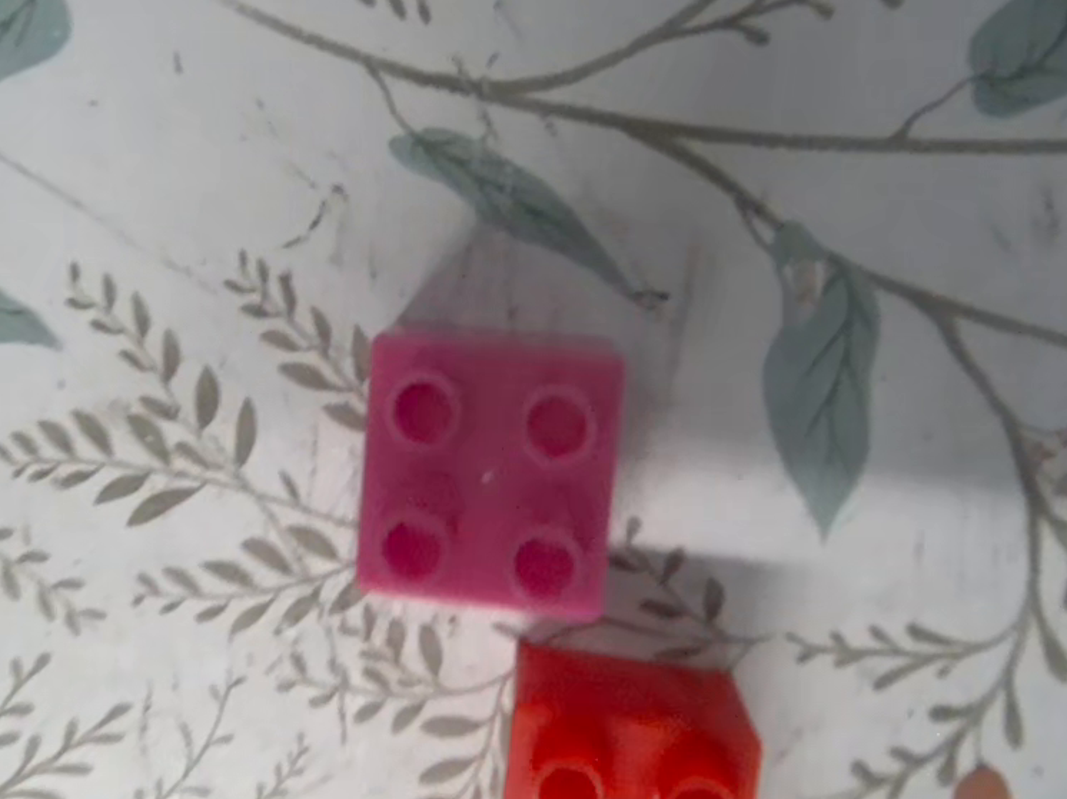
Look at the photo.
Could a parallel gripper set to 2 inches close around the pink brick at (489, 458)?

yes

